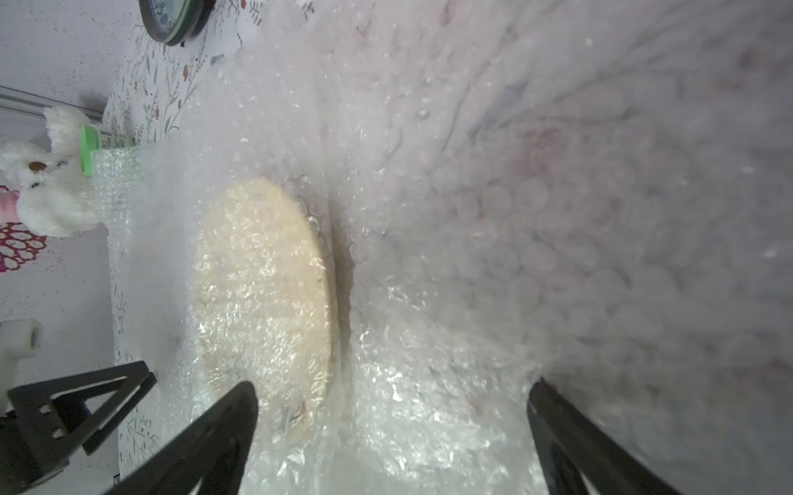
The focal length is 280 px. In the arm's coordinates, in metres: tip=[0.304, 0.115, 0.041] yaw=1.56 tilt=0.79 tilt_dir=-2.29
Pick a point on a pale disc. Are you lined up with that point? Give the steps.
Pale disc: pixel (262, 313)
Spot straight below the gripper: (440, 369)
Gap right in the picture ≈ -0.121 m
Gap up in the picture ≈ 0.009 m
Picture right, in the arm's axes = (cos(yaw), sin(yaw)) = (cos(1.56), sin(1.56)) = (0.011, 1.000)
Picture up, in the arm's axes = (-sin(yaw), cos(yaw)) = (-1.000, 0.011)
Move = gap right × picture right + gap up × picture up = -0.121 × (0.011, 1.000) + 0.009 × (-1.000, 0.011) = (-0.010, -0.121) m
Target = tip + move = (0.304, 0.115) + (-0.010, -0.121) = (0.294, -0.006) m
Length of the move = √((-0.010)² + (-0.121)²) = 0.121 m
Lined up (within 0.02 m)? 0.121 ≥ 0.02, so no
